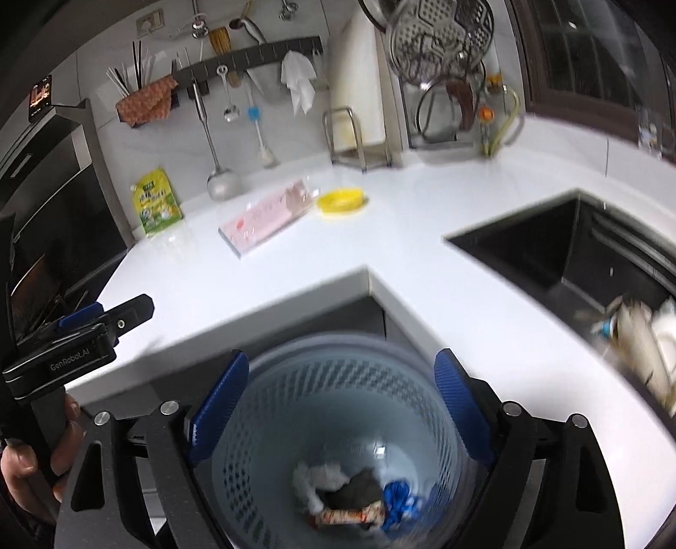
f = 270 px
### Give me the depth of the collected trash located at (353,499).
30.0 cm

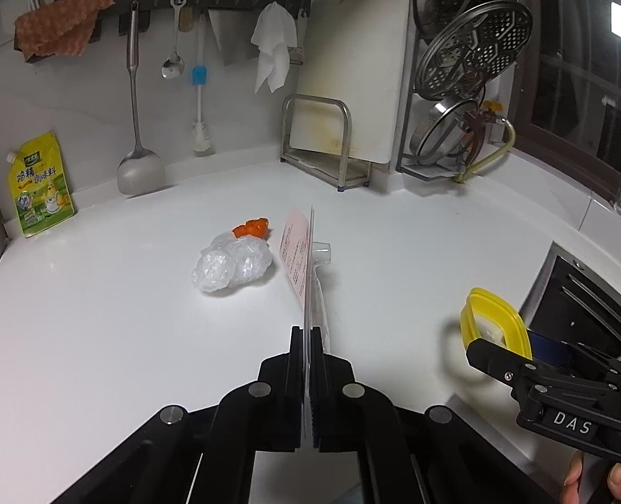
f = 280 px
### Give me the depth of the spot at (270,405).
7.3 cm

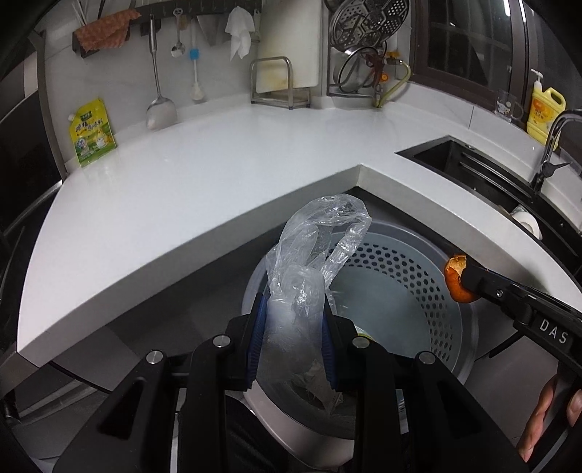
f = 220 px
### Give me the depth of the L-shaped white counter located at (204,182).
24.5 cm

